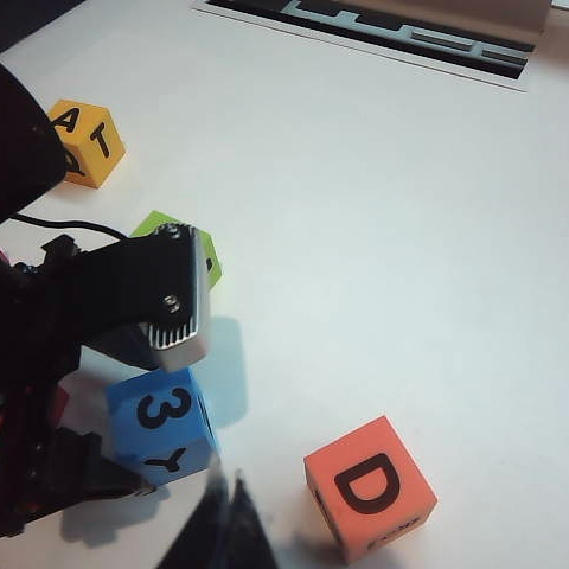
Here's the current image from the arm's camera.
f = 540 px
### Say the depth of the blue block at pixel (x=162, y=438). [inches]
11.8

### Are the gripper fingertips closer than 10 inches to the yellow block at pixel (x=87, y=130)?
no

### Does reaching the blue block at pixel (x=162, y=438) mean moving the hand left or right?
left

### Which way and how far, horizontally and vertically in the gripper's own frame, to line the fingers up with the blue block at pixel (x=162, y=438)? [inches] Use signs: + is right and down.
-2.3, 5.8

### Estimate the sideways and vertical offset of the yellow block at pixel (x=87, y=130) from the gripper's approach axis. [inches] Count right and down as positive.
-6.4, 1.9

